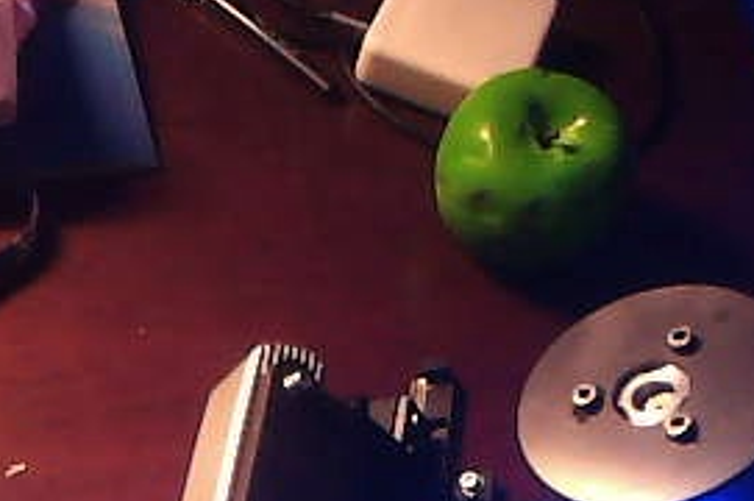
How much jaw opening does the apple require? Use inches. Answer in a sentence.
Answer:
In reality, the apple is 3.0 in wide.
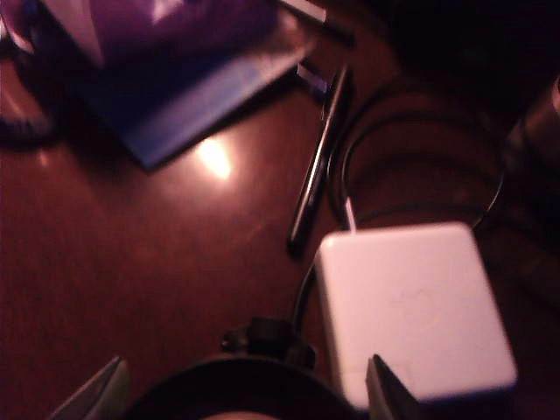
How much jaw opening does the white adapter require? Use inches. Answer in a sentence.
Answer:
In reality, the white adapter is 3.2 in wide.
